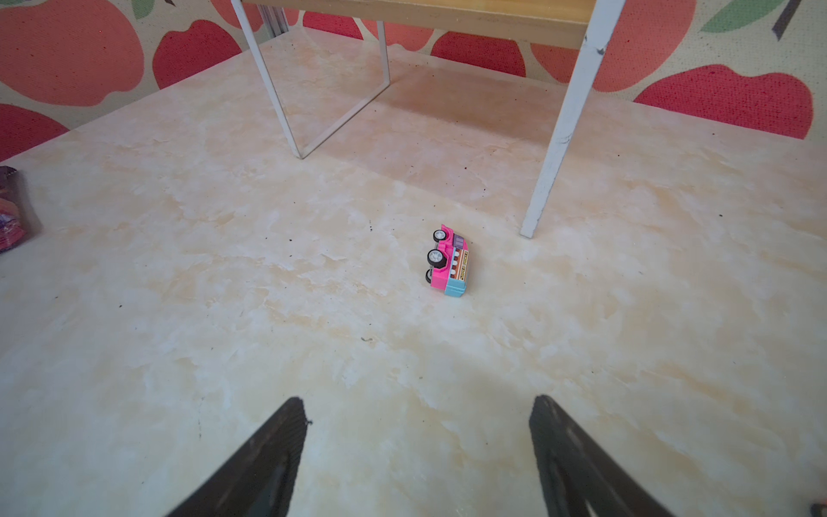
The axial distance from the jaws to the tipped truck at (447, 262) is 141 mm.
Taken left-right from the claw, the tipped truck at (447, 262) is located 25 mm right.
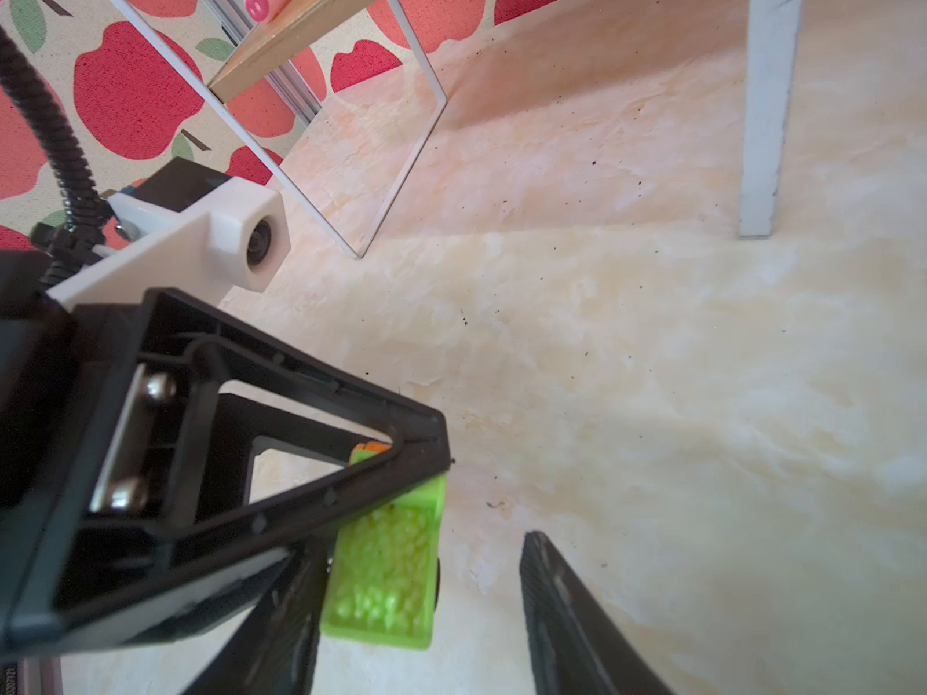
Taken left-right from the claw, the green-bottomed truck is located 9 mm left.
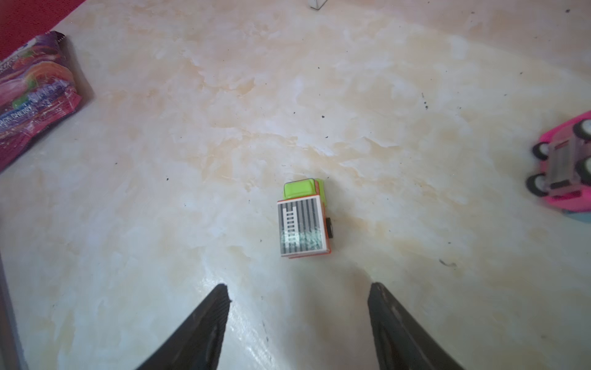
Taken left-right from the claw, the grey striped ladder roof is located 3 mm right.
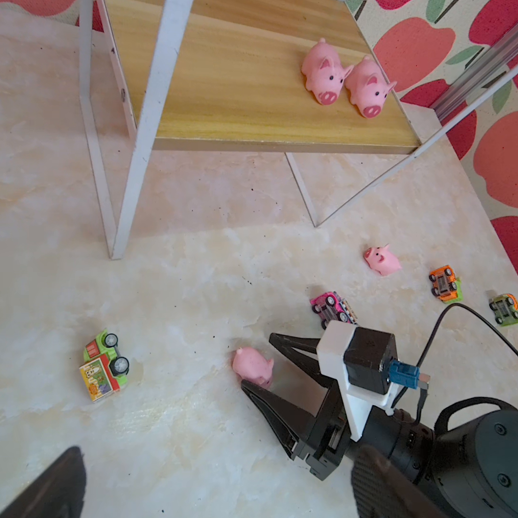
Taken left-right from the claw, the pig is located 29 mm right.
